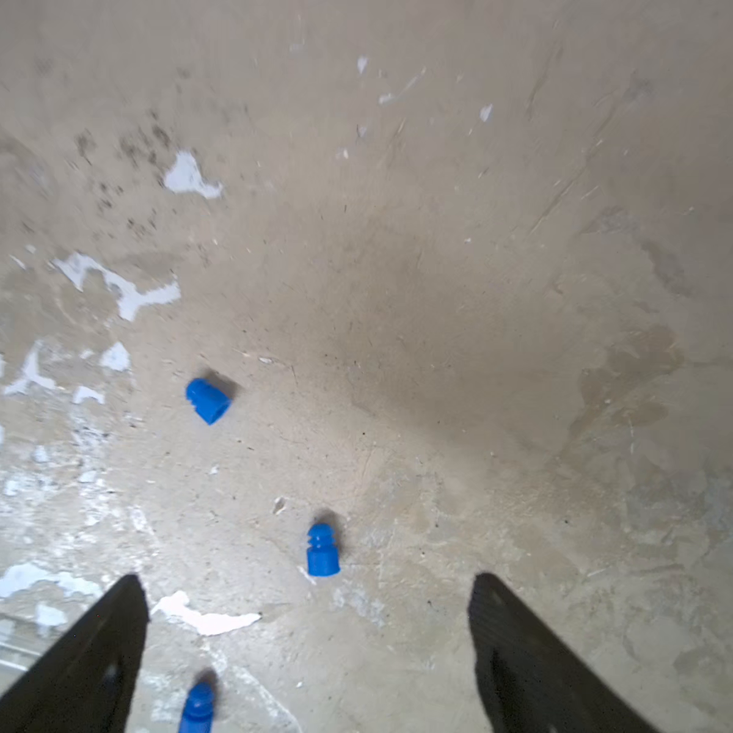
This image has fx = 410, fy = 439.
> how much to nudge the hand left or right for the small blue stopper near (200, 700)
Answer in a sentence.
It comes to 5 cm left.
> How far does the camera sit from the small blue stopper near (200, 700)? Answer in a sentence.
I'd estimate 20 cm.
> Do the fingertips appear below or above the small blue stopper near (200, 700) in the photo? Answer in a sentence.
In the photo, the fingertips are above the small blue stopper near (200, 700).
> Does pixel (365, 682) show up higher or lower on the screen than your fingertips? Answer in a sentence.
In the image, pixel (365, 682) appears lower than the fingertips.
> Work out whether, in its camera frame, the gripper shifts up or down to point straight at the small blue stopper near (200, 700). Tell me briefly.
Direction: down.
